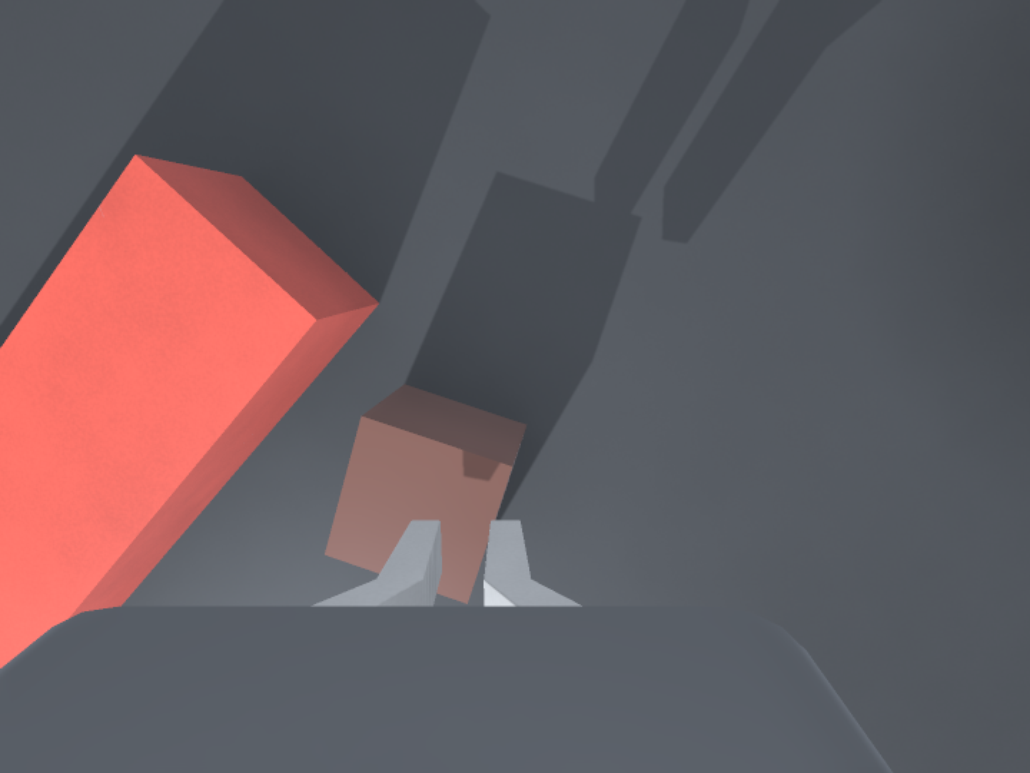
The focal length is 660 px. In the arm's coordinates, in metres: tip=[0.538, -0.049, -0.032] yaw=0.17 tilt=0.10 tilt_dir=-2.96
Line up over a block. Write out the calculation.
Block: at (425, 480)
Where the gripper would land: (474, 526)
Gap right in the image ≈ -0.011 m
Gap up in the image ≈ 0.011 m
Image right, in the arm's axes = (cos(yaw), sin(yaw)) = (cos(0.17), sin(0.17)) = (0.986, 0.169)
Image up, in the arm's axes = (-sin(yaw), cos(yaw)) = (-0.169, 0.986)
Move = gap right · image right + gap up · image up = -0.011 · (0.986, 0.169) + 0.011 · (-0.169, 0.986) = (-0.013, 0.009) m
Target = tip + move = (0.538, -0.049) + (-0.013, 0.009) = (0.525, -0.040) m
Length of the move = √((-0.013)² + 0.009²) = 0.016 m
Lined up before moving (within 0.02 m)? 0.016 < 0.02, so yes
